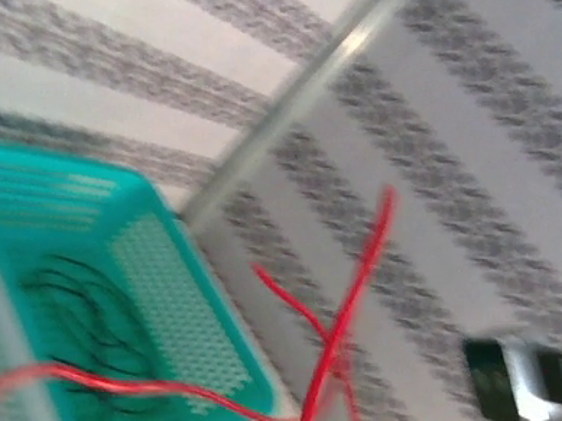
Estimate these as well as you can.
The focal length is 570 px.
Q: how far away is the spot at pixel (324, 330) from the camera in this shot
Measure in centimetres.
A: about 83.7 centimetres
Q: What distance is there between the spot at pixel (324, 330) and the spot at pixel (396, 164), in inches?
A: about 10.3 inches
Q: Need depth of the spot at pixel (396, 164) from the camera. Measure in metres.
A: about 0.803 metres
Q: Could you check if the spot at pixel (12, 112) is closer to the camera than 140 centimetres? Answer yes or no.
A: yes
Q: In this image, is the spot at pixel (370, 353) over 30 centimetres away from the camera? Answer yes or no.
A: yes
